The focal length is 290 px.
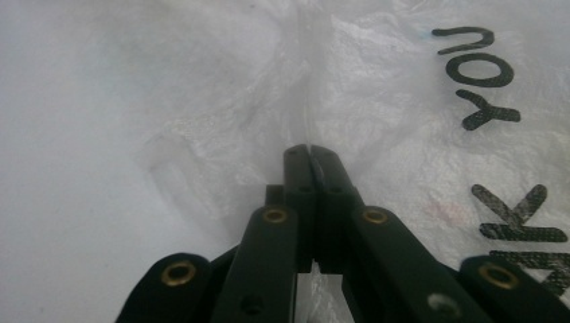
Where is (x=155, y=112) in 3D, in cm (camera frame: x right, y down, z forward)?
(-5.7, -2.2, 13.0)

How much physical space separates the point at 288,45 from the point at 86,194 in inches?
4.39

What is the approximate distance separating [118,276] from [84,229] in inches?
0.90

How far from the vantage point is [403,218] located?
0.296 ft

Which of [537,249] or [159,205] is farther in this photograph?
[159,205]

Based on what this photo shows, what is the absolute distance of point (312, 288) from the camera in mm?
79

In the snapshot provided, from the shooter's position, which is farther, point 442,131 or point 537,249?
point 442,131

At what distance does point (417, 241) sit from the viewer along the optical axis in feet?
0.203

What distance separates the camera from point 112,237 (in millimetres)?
102

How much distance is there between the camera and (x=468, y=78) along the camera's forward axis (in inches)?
5.08

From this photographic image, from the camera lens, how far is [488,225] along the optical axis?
0.089 m

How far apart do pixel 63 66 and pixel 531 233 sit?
0.668ft

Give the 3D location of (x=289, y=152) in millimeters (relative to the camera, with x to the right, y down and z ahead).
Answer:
(2, -3, 99)

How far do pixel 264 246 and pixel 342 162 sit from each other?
4.9 cm

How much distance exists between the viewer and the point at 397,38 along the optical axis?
14.9 cm

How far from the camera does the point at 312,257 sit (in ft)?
0.269

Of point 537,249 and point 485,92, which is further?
point 485,92
